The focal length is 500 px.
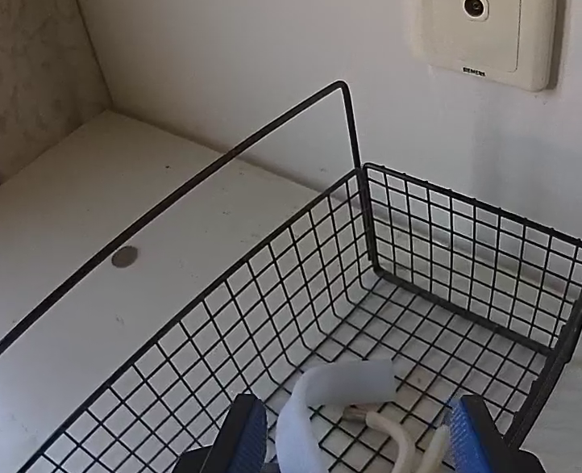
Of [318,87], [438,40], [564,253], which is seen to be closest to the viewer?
[438,40]

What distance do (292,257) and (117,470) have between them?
196 mm

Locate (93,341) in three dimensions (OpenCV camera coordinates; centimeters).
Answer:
(-15.2, 7.5, 35.1)

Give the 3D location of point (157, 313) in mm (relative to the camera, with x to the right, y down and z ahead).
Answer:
(-100, 55, 360)

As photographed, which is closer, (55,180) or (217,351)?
(217,351)

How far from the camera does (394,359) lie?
0.291 m

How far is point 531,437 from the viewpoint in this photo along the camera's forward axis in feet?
0.759

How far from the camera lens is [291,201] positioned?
42.1 centimetres

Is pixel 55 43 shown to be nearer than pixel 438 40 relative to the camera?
No

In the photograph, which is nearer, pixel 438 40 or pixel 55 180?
pixel 438 40

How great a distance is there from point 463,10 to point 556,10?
50 mm

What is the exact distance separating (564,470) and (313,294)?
199mm

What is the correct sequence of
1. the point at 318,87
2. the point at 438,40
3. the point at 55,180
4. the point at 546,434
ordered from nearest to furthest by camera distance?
the point at 546,434, the point at 438,40, the point at 318,87, the point at 55,180

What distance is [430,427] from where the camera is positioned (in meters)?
0.252

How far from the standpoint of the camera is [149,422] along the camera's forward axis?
0.954ft

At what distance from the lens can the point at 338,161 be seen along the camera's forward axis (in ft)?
1.310

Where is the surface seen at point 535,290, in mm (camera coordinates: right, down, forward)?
(163, 34, 303)

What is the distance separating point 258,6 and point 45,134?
14.98 inches

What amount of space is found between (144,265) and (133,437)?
0.506 ft

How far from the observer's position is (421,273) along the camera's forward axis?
0.317m

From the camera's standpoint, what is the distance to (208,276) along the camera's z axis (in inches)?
14.81

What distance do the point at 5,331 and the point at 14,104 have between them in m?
0.303

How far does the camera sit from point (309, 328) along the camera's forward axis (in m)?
0.321
